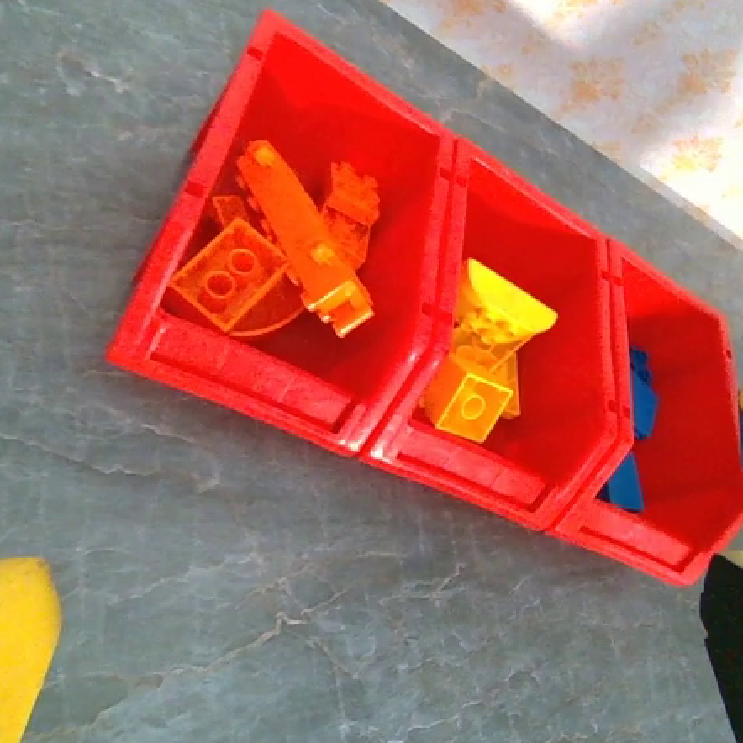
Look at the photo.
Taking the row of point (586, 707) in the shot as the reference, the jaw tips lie above it.
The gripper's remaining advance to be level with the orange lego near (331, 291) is 8 in.
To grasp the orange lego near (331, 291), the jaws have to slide left.
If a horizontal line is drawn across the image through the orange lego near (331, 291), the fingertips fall below it.
